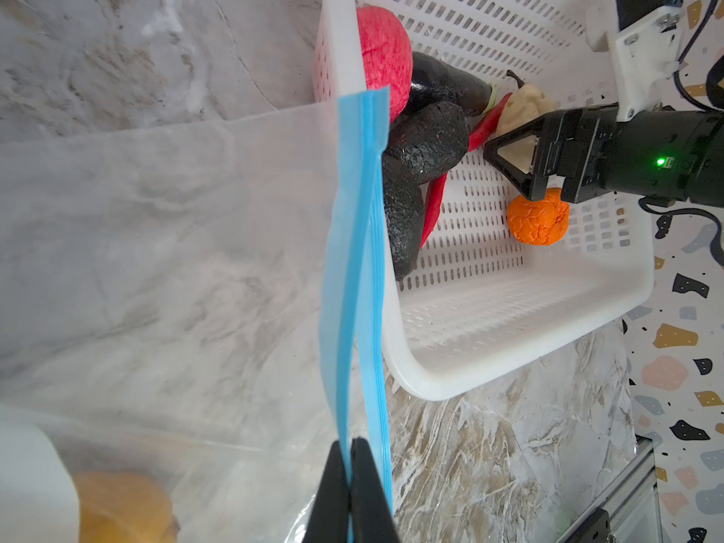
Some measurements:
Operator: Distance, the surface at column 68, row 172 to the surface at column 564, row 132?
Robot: 35.0 centimetres.
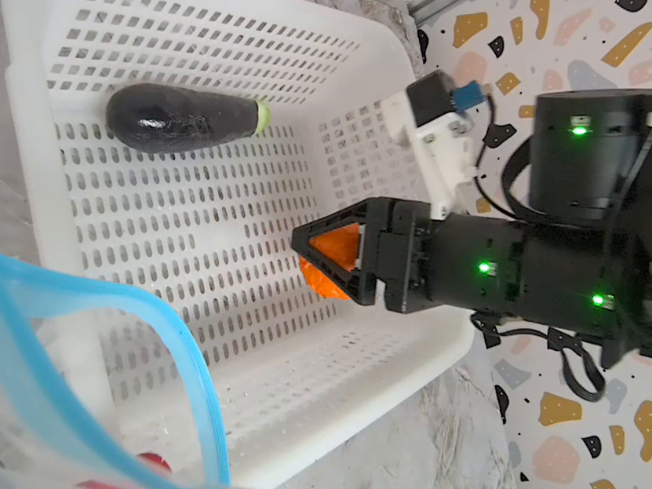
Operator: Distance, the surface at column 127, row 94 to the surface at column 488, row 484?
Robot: 57.4 centimetres.
